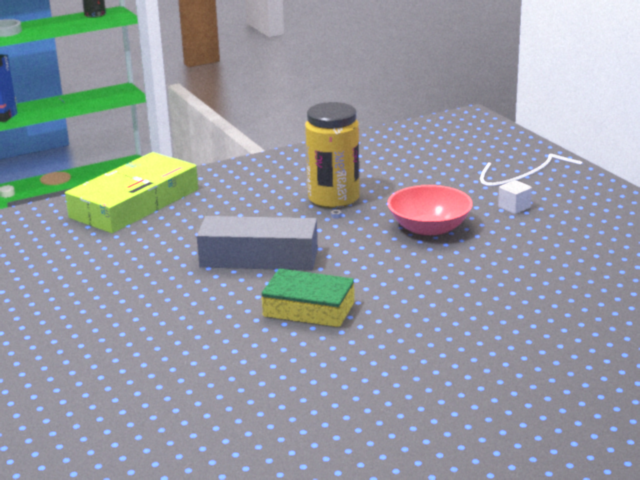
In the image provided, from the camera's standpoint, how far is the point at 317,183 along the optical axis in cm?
158.7

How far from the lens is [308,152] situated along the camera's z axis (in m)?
1.58

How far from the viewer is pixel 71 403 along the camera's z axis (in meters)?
1.20

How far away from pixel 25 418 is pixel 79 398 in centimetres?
6.0

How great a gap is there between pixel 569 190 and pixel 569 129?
0.961 ft

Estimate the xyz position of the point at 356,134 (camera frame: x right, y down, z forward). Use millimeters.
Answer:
(50, -145, 1568)

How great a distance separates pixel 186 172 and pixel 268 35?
3403 millimetres

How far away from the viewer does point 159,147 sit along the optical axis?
2.97 meters

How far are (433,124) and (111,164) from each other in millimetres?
2017

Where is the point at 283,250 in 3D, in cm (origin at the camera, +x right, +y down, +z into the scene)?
(-4.6, 1.3, 143.2)

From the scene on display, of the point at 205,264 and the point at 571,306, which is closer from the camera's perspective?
the point at 571,306

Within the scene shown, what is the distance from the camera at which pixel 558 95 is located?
74.85 inches

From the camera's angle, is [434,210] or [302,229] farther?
[434,210]

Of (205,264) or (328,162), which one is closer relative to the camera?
(205,264)

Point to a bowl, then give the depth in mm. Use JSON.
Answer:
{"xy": [429, 208], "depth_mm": 1570}

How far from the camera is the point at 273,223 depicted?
1.46 meters

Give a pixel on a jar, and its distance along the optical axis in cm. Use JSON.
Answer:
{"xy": [332, 154], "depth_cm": 155.8}

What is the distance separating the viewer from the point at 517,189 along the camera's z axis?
5.134ft

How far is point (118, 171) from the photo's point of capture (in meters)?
1.64
